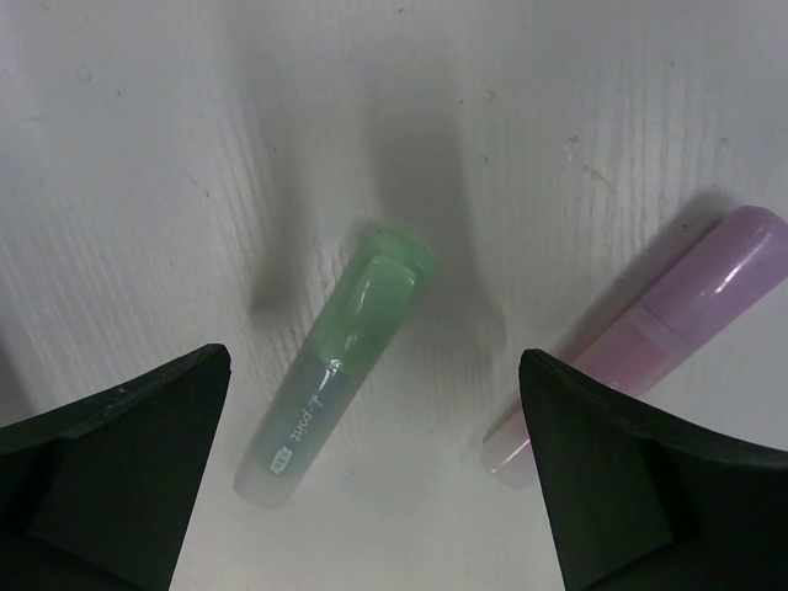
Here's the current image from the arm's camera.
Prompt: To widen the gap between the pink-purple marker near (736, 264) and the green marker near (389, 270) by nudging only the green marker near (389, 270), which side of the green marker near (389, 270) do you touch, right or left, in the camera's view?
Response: right

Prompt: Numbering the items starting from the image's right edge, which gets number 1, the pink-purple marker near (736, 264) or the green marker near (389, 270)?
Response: the pink-purple marker

